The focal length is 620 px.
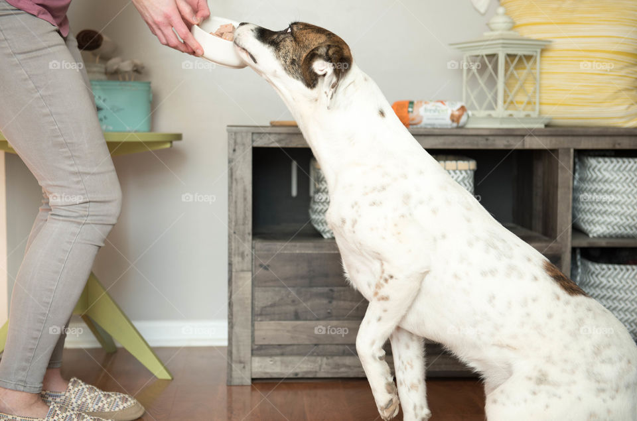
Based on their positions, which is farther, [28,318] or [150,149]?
[150,149]

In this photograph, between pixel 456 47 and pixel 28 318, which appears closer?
pixel 28 318

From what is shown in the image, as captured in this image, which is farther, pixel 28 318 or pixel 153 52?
pixel 153 52

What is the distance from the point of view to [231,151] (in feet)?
7.53

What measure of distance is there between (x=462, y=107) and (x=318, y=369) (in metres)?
1.15

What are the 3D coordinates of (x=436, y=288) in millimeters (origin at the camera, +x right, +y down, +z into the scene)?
(293, 194, 1548)

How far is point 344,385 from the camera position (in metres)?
2.38

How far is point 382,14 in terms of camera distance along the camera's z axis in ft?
9.27

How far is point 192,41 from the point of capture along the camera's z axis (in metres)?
1.84

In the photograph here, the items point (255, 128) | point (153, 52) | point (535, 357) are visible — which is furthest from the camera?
point (153, 52)

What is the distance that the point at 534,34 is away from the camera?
253 centimetres

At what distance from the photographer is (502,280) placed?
151 centimetres

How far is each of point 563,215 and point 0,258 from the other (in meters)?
2.28

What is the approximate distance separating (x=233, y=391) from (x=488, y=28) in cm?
194

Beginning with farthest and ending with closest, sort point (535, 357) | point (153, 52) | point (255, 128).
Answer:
point (153, 52), point (255, 128), point (535, 357)

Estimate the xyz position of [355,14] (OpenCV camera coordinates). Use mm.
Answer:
(169, -884, 2805)

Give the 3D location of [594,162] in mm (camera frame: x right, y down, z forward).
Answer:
(1085, -190, 2447)

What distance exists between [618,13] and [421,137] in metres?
0.98

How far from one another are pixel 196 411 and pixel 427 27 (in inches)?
75.5

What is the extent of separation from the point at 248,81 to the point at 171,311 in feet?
3.63

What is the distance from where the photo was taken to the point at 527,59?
259 centimetres

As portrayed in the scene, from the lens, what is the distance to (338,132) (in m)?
1.67

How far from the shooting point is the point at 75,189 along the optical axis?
5.43 feet
